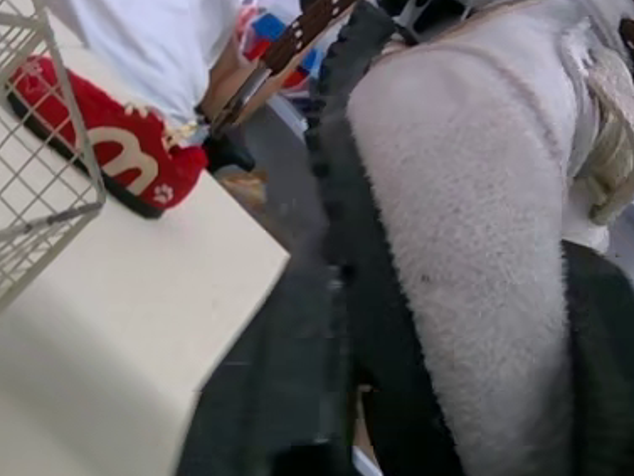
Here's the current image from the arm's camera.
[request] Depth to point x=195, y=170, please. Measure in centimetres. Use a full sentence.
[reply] The z-distance from the camera to point x=195, y=170 is 56.2 centimetres.
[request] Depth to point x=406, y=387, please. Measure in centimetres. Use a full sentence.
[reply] The z-distance from the camera to point x=406, y=387 is 7.0 centimetres.
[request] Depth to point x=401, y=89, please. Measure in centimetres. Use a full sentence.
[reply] The z-distance from the camera to point x=401, y=89 is 8.2 centimetres.
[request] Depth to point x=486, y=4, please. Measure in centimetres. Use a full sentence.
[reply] The z-distance from the camera to point x=486, y=4 is 12.7 centimetres.
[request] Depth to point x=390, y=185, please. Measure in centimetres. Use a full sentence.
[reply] The z-distance from the camera to point x=390, y=185 is 7.6 centimetres.
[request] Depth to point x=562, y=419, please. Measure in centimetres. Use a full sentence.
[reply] The z-distance from the camera to point x=562, y=419 is 6.8 centimetres.
